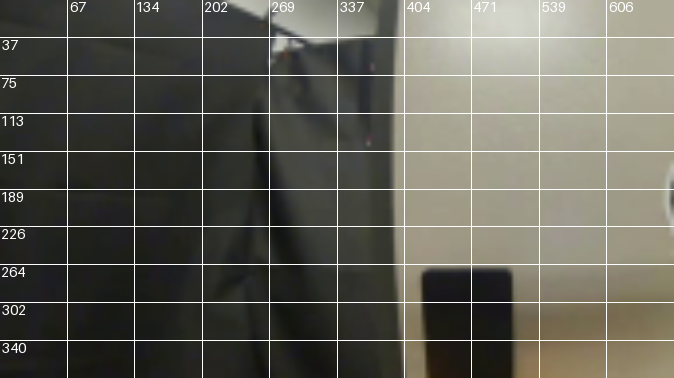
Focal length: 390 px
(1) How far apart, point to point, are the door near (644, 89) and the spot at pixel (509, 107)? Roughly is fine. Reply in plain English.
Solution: The Euclidean distance from the door near (644, 89) to the spot at pixel (509, 107) measures 6cm.
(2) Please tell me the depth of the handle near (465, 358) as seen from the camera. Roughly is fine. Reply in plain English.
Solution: From where the picture was taken, the handle near (465, 358) is about 11cm away.
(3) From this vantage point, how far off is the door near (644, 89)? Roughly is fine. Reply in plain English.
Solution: The z-distance from the camera to the door near (644, 89) is 11cm.
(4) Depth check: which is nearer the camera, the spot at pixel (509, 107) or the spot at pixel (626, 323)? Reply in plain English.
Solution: Between the spot at pixel (626, 323) and the spot at pixel (509, 107), the nearer to the camera turns out to be the spot at pixel (626, 323).
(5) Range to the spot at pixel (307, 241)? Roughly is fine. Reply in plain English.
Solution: The distance from the camera to the spot at pixel (307, 241) is 109cm.
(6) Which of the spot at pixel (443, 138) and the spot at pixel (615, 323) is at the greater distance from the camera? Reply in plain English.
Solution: Between the spot at pixel (443, 138) and the spot at pixel (615, 323), the greater distance from the camera belongs to the spot at pixel (443, 138).
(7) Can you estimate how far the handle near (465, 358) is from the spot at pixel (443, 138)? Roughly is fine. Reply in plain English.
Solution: The spot at pixel (443, 138) and the handle near (465, 358) sit about 11cm from each other.
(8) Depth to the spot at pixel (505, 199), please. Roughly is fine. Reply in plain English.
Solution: The spot at pixel (505, 199) is at a depth of 14cm.
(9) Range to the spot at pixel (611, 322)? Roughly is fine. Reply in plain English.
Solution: The spot at pixel (611, 322) appears at a camera distance of 11cm.
